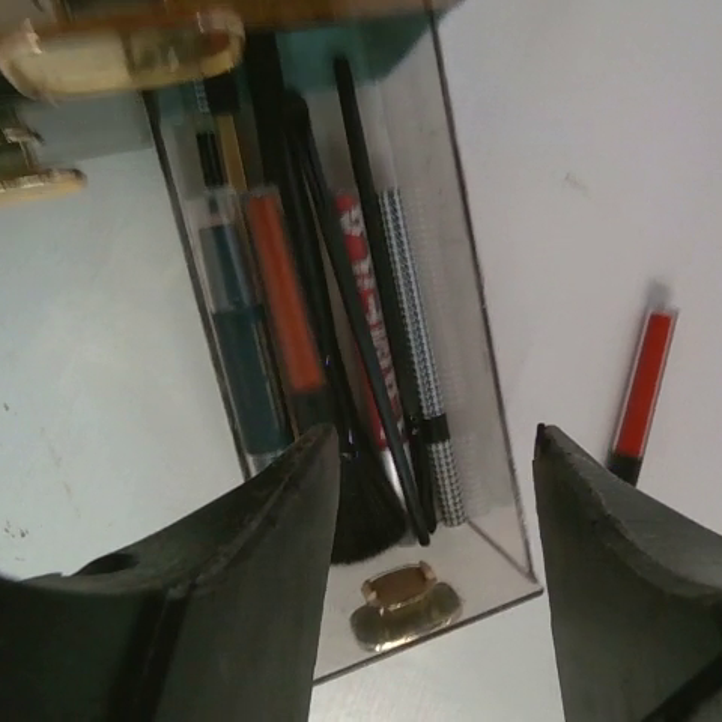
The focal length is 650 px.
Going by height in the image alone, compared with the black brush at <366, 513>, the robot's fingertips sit higher.
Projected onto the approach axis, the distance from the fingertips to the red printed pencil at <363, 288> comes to 8.1 cm.
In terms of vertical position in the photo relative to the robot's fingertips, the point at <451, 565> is further down.
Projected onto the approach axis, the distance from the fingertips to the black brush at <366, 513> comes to 2.6 cm.
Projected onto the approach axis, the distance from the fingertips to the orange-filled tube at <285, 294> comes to 6.7 cm.
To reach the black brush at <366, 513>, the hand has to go left.
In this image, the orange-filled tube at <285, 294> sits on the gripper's left.
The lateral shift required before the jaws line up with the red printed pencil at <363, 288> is 2.6 cm to the left.
